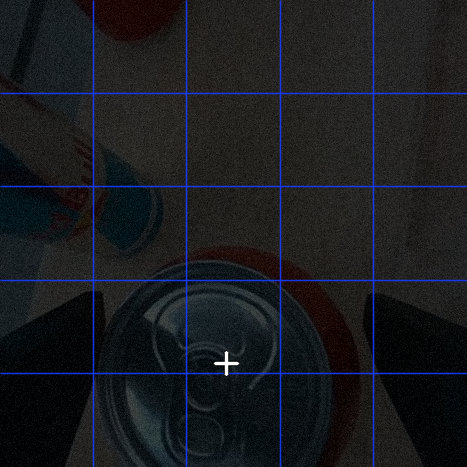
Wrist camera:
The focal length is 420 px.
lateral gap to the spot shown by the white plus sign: Left: 4 mm
